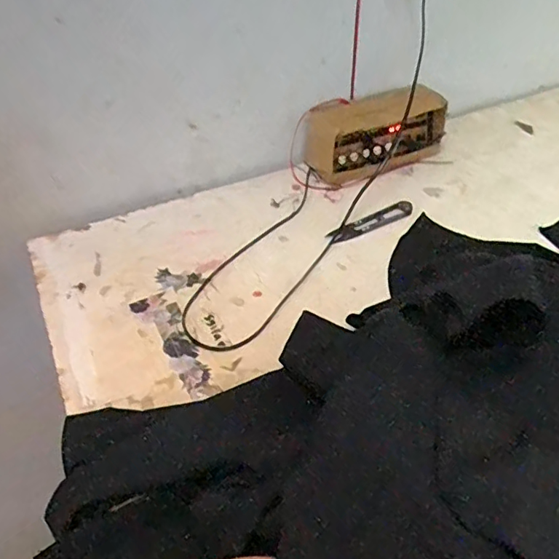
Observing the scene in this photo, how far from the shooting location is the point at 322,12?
0.660m

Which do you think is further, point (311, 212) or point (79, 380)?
point (311, 212)

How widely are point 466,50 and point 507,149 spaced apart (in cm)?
15.9

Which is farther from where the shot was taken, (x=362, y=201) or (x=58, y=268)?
(x=362, y=201)

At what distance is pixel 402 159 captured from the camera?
72.9cm

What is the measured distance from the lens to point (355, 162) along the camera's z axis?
70.1cm

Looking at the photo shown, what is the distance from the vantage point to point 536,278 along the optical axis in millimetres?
513

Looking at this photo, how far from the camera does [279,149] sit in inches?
28.73

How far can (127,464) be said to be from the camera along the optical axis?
40.9cm

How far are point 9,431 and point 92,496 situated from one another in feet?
1.680

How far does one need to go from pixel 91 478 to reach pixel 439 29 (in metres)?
0.683

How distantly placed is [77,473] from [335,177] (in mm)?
459

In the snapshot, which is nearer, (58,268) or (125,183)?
(58,268)

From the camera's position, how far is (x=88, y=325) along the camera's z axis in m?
0.536

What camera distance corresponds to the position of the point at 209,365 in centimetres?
49.2

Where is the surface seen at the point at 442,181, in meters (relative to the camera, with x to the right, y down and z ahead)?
(0.212, -0.127, 0.694)

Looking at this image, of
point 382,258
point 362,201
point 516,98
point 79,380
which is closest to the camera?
point 79,380

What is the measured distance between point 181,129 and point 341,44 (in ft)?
0.778

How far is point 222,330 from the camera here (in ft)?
1.709

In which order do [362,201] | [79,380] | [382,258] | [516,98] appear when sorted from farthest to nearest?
[516,98] → [362,201] → [382,258] → [79,380]

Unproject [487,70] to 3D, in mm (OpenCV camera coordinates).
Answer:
(317, -319, 816)

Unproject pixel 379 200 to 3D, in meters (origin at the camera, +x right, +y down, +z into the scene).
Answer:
(0.123, -0.097, 0.660)

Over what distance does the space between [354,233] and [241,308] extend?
170 mm
